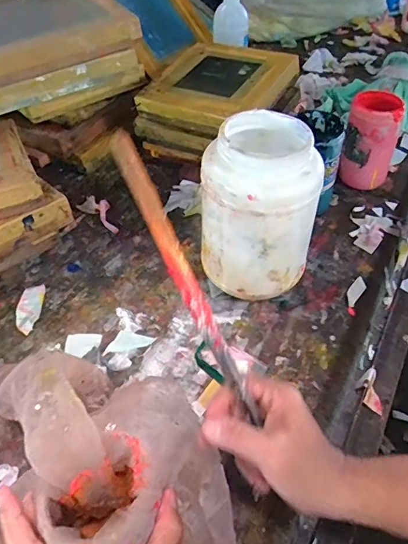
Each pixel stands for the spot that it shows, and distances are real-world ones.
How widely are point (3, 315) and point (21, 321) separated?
37mm

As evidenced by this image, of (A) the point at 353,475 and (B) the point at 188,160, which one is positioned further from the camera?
(B) the point at 188,160

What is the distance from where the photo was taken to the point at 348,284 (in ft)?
2.368

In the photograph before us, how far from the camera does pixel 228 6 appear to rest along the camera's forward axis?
927 mm

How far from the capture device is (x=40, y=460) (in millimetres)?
387

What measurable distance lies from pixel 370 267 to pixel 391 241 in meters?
0.084

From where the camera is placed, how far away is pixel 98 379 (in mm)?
586

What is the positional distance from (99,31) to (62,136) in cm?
19.6

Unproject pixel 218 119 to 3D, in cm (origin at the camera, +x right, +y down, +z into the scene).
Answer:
(2.4, -25.9, 76.1)

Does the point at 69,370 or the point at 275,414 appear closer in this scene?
the point at 275,414

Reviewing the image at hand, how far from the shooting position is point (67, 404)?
0.405 meters

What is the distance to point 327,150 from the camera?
28.01 inches

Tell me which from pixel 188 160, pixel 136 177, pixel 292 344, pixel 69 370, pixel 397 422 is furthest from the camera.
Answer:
pixel 397 422

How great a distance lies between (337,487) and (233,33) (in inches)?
35.60

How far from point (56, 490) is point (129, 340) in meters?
0.288

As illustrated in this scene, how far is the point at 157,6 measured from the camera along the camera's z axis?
979 mm

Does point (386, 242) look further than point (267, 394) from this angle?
Yes

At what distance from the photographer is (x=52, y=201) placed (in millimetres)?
682

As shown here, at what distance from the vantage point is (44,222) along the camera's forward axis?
68.8 centimetres

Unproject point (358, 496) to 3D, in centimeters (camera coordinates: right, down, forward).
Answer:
(12.9, 18.6, 38.7)

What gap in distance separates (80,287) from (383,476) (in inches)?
19.72

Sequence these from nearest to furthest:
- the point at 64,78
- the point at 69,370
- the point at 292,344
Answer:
the point at 69,370 → the point at 292,344 → the point at 64,78

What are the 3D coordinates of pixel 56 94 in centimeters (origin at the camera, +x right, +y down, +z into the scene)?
(-24.7, -29.9, 76.7)
